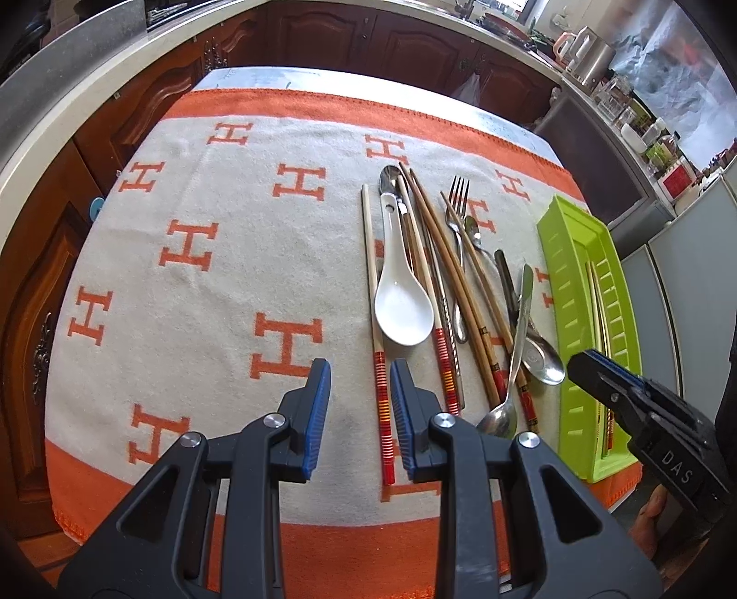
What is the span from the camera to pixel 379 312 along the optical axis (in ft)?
0.628

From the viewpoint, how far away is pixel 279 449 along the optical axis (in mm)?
72

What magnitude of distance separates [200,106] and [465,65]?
917 millimetres

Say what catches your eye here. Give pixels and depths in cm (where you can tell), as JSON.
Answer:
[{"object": "striped chopstick", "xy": [378, 332], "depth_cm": 19.2}, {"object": "green tray", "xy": [581, 258]}]

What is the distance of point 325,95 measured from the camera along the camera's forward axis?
0.315 meters

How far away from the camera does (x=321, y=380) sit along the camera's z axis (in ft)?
0.353

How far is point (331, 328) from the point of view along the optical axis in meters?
0.190

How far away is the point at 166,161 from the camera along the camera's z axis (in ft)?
0.728

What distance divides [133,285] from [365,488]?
0.727 feet

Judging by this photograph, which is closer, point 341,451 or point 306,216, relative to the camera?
point 341,451

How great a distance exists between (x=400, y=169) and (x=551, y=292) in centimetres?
20.3

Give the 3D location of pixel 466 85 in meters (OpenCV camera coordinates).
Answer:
(0.380, -0.739, 0.777)

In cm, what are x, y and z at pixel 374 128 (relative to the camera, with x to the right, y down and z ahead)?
(1.6, -19.1, 29.9)

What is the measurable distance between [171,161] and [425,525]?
0.391m

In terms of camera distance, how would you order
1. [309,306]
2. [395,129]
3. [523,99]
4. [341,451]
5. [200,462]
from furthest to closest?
[523,99], [395,129], [309,306], [341,451], [200,462]

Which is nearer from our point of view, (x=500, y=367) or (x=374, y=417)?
(x=374, y=417)

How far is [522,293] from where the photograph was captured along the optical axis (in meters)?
0.228

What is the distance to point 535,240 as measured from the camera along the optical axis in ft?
0.916
